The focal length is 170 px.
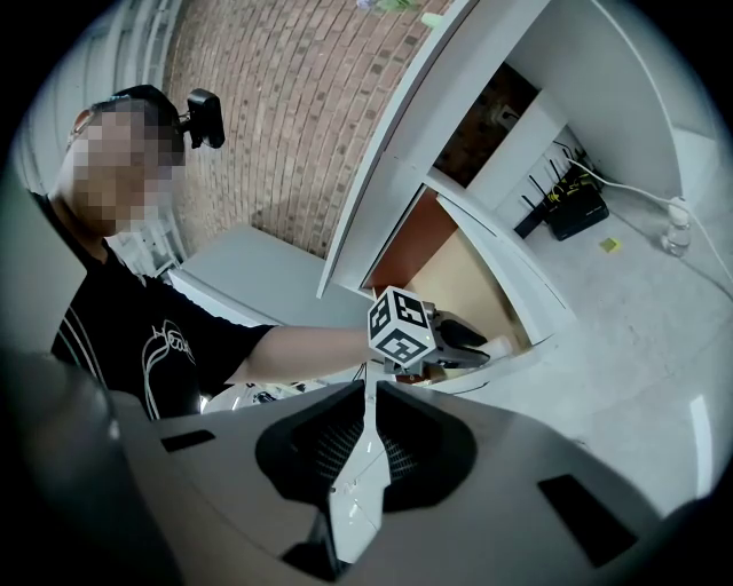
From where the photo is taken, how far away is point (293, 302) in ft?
2.76

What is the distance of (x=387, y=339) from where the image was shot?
8.52 inches

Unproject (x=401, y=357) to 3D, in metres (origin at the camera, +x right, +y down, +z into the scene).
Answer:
(0.046, 0.093, 0.230)

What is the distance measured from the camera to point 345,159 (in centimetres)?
72.6

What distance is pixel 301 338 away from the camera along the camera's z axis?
294mm

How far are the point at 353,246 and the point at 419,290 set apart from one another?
225mm

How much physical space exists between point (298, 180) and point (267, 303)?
691 mm

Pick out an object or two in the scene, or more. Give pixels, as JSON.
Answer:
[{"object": "drawer", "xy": [487, 269]}, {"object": "black router", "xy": [573, 208]}]

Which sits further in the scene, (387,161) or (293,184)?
(293,184)

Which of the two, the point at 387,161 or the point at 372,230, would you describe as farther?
the point at 372,230

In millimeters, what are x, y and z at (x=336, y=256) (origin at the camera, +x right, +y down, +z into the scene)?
(-70, -75, 370)

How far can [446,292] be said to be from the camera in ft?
1.28

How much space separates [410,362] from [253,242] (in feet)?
3.75

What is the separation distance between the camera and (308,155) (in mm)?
726

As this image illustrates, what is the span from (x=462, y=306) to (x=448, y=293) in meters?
0.05

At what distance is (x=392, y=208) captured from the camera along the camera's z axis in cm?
30.9

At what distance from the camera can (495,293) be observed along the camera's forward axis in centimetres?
28.4

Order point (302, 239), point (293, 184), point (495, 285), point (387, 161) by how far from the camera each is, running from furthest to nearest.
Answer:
point (302, 239)
point (293, 184)
point (495, 285)
point (387, 161)
